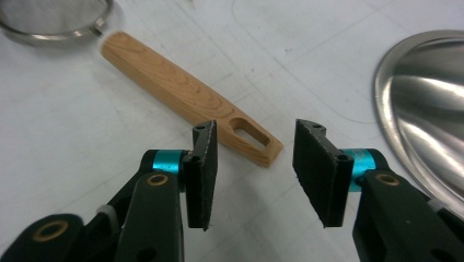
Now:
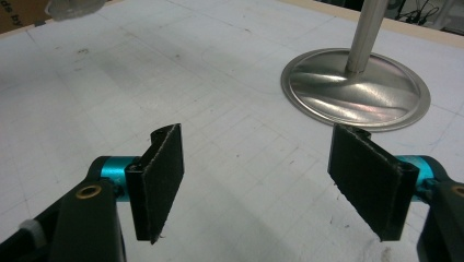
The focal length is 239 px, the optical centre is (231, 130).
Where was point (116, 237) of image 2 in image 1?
on the gripper
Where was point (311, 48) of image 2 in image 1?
[424, 23]
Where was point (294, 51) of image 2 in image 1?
[395, 26]
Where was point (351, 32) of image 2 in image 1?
out of view
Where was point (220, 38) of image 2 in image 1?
out of view
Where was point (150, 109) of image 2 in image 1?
[135, 120]
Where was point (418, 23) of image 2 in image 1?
out of view
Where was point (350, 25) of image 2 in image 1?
out of view
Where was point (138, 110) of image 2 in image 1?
[113, 119]
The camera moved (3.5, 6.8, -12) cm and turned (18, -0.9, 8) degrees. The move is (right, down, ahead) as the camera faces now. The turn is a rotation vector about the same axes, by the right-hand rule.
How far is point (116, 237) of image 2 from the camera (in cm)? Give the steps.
Same point in image 1: it moves with the camera, so can't triangulate
Estimated depth ≈ 4.9 cm
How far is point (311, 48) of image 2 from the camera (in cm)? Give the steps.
Same point in image 1: (424, 23)
Lens distortion: small
Corrected for the turn = (424, 23) rotated by (-18, 0.9, -8) degrees = (401, 80)
Disparity in x = 401 - 311 = 90 px
Pixels from centre = 401 - 231 = 170 px
Depth = (focal length × move right - pixels from centre × move ahead) / disparity = (239 × 3.5 - 170 × (-12)) / 90 = (836.5 - (-2040)) / 90 = 2876.5 / 90 = 32.0 cm
